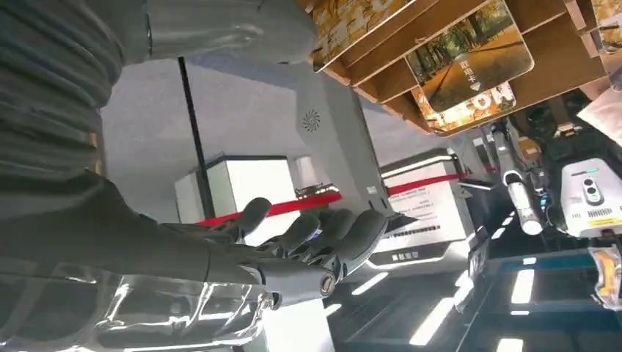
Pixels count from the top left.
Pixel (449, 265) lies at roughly 703.7 cm from the camera.
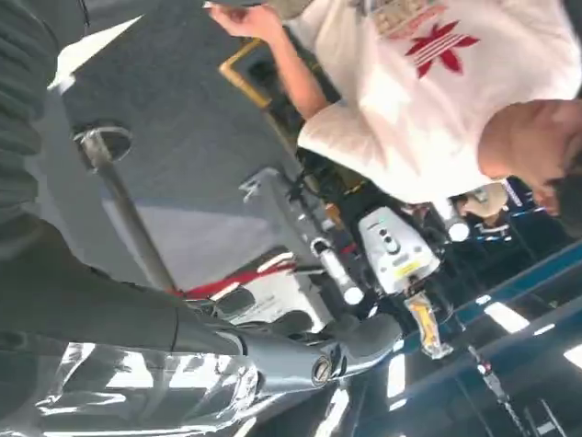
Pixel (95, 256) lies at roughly 118.9 cm from the camera.
